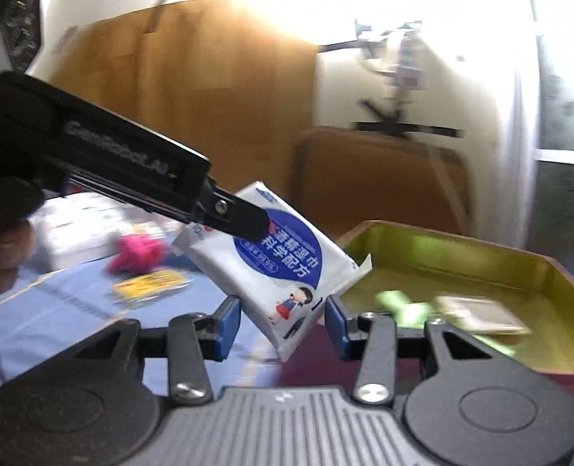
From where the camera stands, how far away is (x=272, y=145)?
0.62 metres

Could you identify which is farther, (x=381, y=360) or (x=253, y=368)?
(x=253, y=368)

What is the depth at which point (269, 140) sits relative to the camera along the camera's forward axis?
613 mm

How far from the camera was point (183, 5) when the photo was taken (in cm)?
55.4

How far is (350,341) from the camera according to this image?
0.09 meters

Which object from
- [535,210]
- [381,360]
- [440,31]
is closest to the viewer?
[381,360]

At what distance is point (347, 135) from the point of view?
575 millimetres

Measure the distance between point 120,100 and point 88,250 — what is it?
1.437ft

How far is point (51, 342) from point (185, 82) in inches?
23.13

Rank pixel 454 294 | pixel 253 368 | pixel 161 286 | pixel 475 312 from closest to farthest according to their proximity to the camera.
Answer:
pixel 253 368 < pixel 475 312 < pixel 161 286 < pixel 454 294

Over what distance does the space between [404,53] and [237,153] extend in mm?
400

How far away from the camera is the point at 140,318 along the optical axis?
27.7 centimetres

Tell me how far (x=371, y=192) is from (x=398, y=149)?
10.1 cm

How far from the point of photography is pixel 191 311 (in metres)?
0.31

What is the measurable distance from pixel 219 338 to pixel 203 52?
670mm

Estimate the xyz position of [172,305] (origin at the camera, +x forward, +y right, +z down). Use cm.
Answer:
(31.4, -12.4, 7.9)

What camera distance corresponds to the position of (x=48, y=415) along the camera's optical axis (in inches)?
1.50

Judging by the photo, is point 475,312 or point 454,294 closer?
point 475,312

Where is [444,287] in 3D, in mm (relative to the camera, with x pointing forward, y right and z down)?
(393, 222, 77)

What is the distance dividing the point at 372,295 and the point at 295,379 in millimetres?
192

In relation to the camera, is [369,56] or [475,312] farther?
[369,56]

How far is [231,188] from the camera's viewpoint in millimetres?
648

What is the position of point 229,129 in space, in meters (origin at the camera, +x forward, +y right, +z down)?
(0.618, -0.119, -0.217)
